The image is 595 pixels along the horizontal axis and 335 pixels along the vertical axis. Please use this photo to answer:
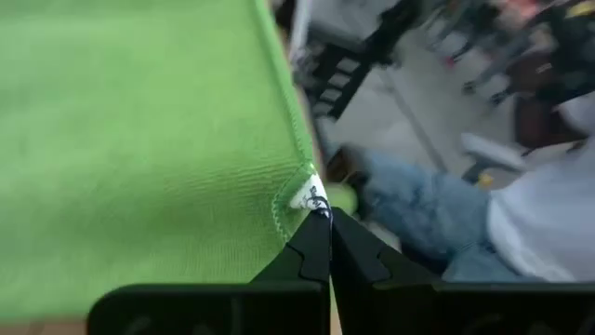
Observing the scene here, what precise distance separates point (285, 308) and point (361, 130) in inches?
92.12

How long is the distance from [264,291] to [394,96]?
10.317ft

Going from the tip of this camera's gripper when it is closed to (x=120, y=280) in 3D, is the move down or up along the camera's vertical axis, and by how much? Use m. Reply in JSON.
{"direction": "down", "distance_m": 0.042}

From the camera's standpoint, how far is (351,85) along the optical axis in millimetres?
753

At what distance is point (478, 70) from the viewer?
377.5 centimetres

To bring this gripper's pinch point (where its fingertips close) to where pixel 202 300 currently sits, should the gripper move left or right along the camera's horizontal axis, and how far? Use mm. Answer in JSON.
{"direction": "left", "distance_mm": 22}

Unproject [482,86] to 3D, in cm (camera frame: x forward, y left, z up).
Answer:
(380.8, -232.7, 107.8)

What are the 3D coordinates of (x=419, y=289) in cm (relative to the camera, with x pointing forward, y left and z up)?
(4.1, -1.7, -1.6)

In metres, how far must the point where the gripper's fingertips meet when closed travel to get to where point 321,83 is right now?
0.67

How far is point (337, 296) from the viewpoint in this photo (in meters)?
0.09

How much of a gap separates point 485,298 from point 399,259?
3.3 centimetres

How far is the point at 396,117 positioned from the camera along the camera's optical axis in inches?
104.95

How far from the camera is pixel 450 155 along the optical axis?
2.59 meters

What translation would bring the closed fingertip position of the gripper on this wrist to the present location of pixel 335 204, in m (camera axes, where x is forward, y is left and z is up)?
(0.172, -0.023, -0.012)

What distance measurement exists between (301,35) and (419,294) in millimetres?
607

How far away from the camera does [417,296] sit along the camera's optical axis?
41mm

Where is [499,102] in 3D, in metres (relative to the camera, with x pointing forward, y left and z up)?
(3.844, -2.579, 0.873)

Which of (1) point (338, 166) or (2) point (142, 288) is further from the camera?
(1) point (338, 166)

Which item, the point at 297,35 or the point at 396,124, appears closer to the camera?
the point at 297,35

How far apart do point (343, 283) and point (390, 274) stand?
0.02m

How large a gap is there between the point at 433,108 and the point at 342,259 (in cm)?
338.1

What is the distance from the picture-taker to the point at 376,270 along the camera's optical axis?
6.3 cm

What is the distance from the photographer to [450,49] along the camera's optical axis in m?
3.94

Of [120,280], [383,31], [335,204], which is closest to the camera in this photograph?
[120,280]

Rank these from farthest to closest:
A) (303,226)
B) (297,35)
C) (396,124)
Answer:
(396,124), (297,35), (303,226)

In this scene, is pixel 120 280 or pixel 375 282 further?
pixel 120 280

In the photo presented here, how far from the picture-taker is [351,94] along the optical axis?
2.533 feet
